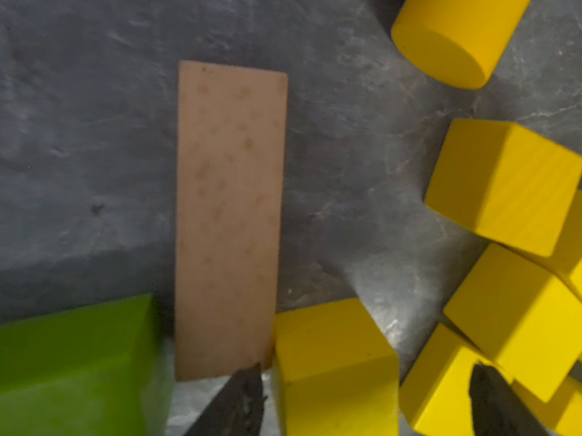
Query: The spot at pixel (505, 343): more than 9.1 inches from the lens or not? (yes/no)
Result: no
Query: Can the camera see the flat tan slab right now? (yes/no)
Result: yes
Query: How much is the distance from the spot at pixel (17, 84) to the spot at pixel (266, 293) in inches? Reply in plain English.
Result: ~2.9 inches
